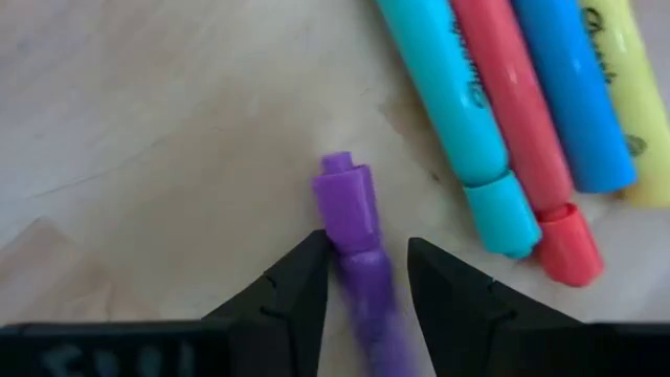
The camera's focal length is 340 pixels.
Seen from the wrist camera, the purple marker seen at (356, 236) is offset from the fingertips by 0.5 centimeters to the left.
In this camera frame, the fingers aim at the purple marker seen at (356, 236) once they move up.
